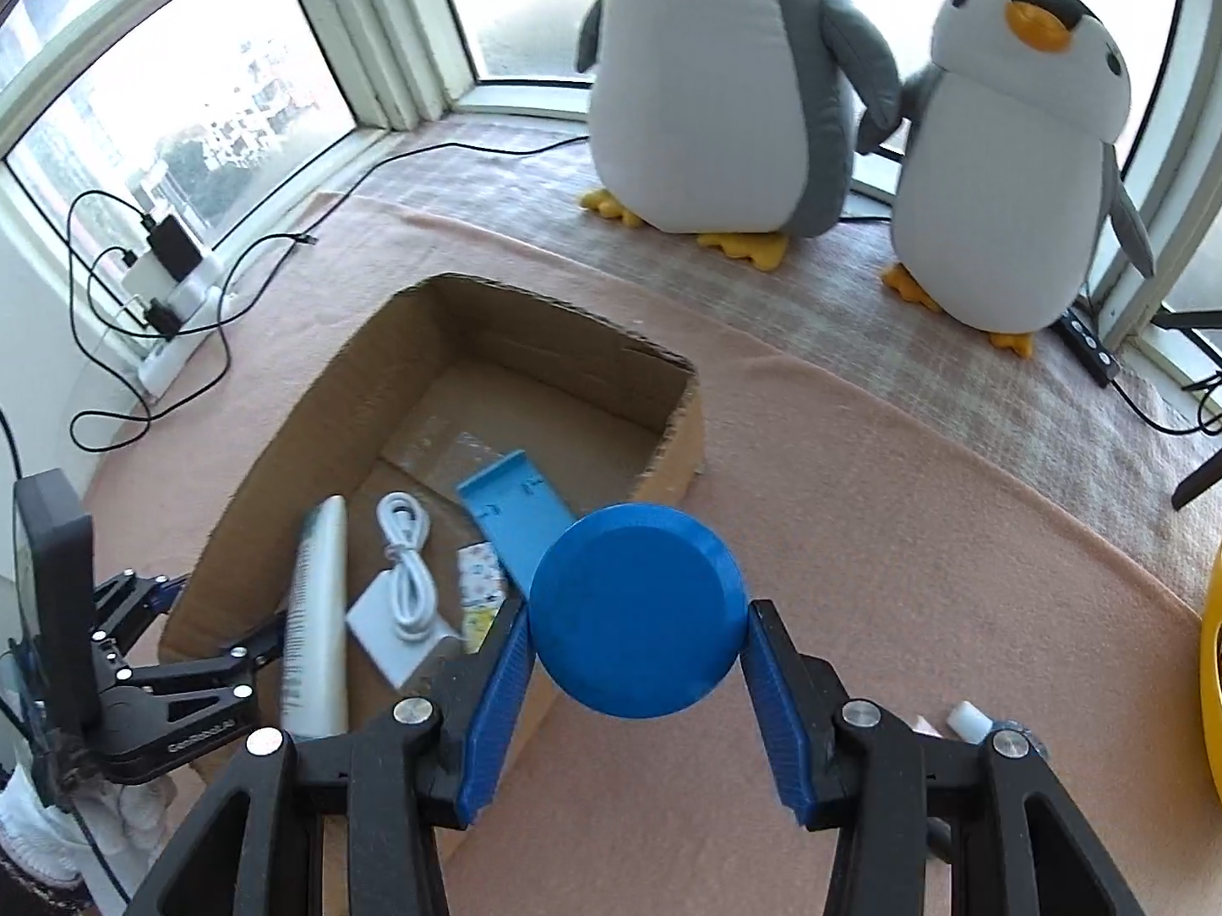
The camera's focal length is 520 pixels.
[INFO] gripper opening for the round blue disc at column 635, row 598 (centimeters): 4.7
[INFO] direct distance the round blue disc at column 635, row 598–the cardboard box at column 461, row 373 (centimeters): 21.3
